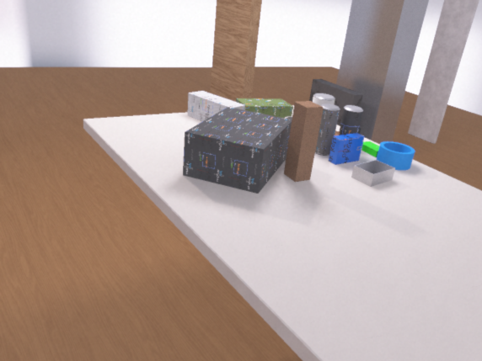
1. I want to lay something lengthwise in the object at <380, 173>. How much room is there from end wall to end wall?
approximately 3 inches
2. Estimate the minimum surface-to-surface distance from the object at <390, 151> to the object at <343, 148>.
approximately 2 inches
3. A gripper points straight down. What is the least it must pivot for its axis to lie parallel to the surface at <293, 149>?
approximately 0°
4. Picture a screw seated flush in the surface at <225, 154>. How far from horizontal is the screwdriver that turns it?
approximately 0°
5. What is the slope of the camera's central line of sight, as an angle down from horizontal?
approximately 24°
